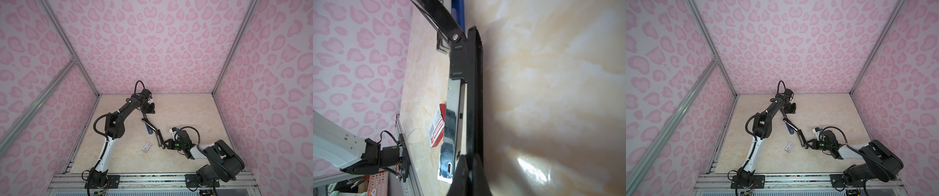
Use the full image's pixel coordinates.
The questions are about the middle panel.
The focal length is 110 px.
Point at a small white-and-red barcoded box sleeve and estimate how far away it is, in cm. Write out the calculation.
Location: (436, 129)
Edge pixels: (434, 147), (438, 108)
Size in pixels = √((438 − 434)² + (147 − 108)²) = 39 px
Physical size ≈ 7.1 cm
Distance from the camera = focal length × physical size ÷ size in pixels = 110 × 7.1 ÷ 39 = 20.0 cm
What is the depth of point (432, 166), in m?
0.222
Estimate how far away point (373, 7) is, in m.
0.522
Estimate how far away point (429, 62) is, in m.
0.287
